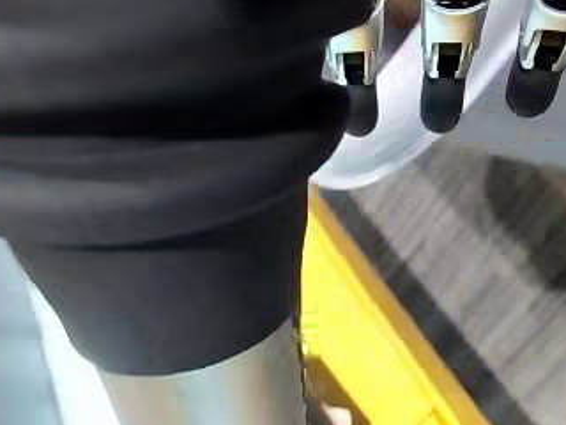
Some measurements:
When you look at this photo, can you tell me which of the two, pixel (372, 360) or pixel (175, 192), is positioned farther away from the camera that took it?
Pixel (372, 360).

